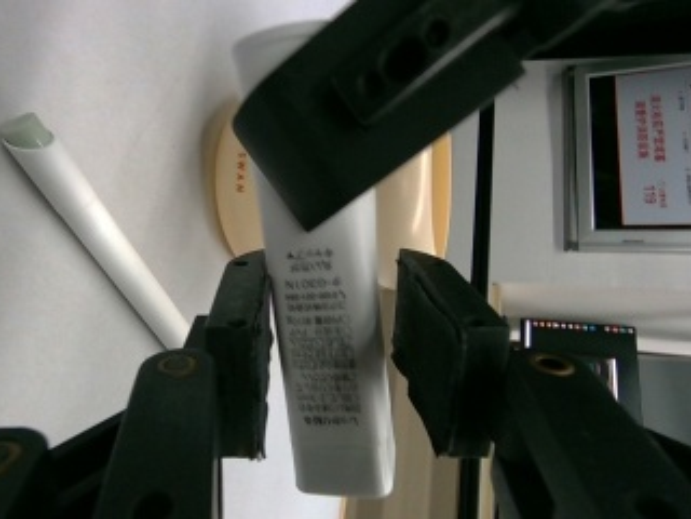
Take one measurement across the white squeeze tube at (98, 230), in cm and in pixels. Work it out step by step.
Actual size ~ 1.2 cm
Edge pixels: (82, 244), (112, 219)
Size in pixels = sqrt((112 - 82)**2 + (244 - 219)**2) = 39 px
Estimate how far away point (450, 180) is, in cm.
25.9
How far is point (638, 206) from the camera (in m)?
1.32
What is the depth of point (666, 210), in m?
1.29
